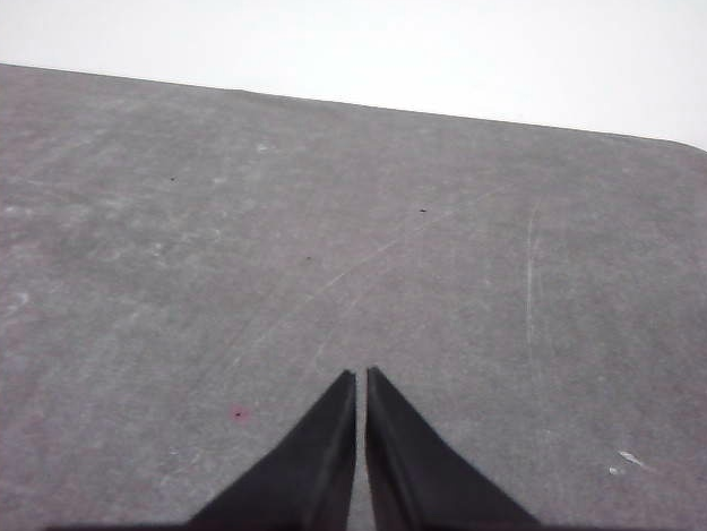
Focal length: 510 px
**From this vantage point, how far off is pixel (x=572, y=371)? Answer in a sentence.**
The photo places pixel (x=572, y=371) at a depth of 29.6 centimetres.

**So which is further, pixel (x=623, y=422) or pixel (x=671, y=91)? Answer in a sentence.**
Depth comparison of pixel (x=623, y=422) and pixel (x=671, y=91): the farther is pixel (x=671, y=91).

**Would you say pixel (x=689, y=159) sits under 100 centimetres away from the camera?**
Yes

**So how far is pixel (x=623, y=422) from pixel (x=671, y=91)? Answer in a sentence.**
The distance from pixel (x=623, y=422) to pixel (x=671, y=91) is 54.7 centimetres.

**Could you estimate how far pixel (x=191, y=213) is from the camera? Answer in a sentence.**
Measured from the camera, pixel (x=191, y=213) is 41.0 centimetres away.

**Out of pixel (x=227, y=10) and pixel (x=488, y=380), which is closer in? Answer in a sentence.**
Out of pixel (x=227, y=10) and pixel (x=488, y=380), closest to the camera is pixel (x=488, y=380).

